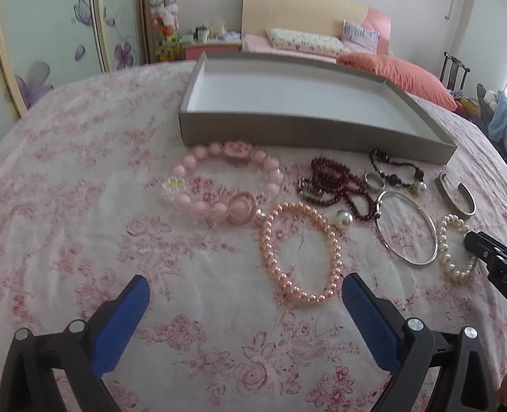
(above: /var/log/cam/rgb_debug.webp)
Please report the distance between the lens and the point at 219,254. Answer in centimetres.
13.5 centimetres
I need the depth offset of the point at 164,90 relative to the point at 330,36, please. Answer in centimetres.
-138.3 centimetres
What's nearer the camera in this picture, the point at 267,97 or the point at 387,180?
The point at 387,180
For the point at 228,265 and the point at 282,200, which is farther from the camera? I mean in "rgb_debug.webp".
The point at 282,200
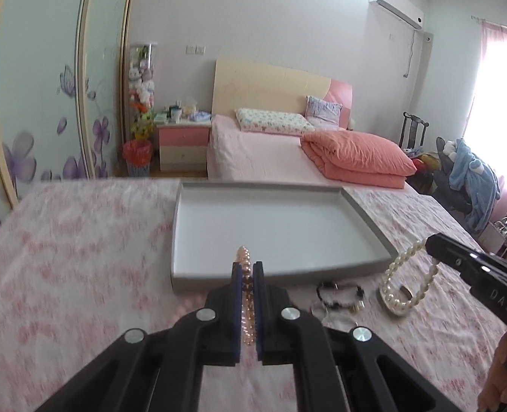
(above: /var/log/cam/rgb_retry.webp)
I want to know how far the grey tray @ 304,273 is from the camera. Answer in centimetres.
26.2 centimetres
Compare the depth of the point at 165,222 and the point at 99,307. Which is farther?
The point at 165,222
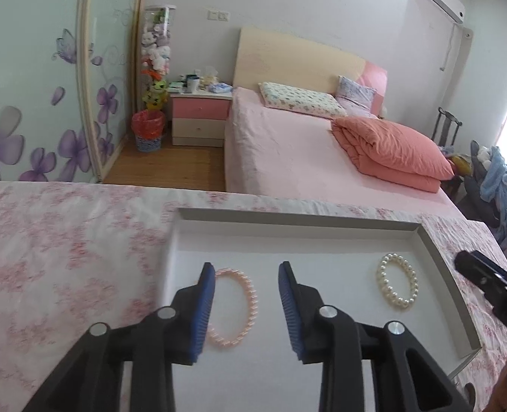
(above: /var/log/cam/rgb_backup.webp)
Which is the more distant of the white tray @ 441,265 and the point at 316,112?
The point at 316,112
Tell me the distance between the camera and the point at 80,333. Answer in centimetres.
12.7 centimetres
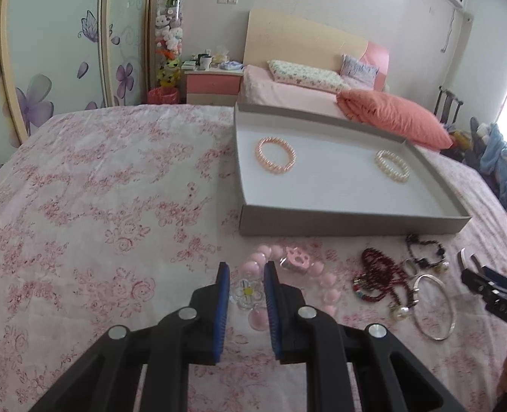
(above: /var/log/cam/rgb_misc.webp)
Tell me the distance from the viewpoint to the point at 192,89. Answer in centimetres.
167.0 centimetres
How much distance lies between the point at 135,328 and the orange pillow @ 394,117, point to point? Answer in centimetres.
136.3 centimetres
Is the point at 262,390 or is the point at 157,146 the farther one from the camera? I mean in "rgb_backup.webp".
The point at 157,146
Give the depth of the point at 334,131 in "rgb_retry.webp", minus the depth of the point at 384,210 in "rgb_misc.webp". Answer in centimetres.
121.9 centimetres
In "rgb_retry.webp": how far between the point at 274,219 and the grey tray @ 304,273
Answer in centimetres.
14.1 centimetres
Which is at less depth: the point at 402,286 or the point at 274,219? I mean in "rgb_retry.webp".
The point at 402,286
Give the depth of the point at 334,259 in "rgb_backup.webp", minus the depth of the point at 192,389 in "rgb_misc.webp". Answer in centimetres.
13.6 centimetres
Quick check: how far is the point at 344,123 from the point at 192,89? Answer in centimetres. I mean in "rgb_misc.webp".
168.6 centimetres
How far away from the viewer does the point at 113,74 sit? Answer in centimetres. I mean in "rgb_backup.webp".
121.4 centimetres
